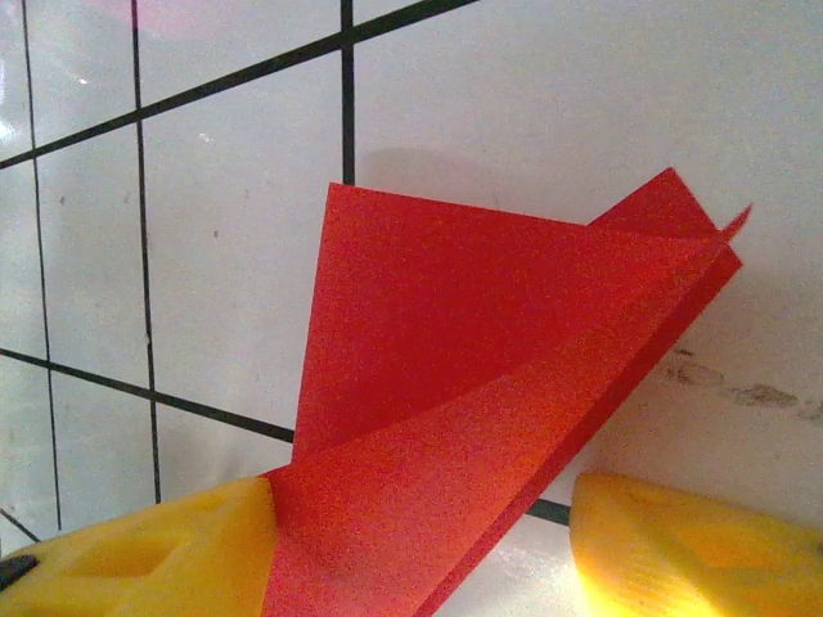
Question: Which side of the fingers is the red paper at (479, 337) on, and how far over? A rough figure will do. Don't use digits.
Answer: One centimetre right.

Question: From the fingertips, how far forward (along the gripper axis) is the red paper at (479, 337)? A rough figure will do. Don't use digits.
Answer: One centimetre.

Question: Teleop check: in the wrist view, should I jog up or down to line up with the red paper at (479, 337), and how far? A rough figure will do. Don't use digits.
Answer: Three centimetres up.

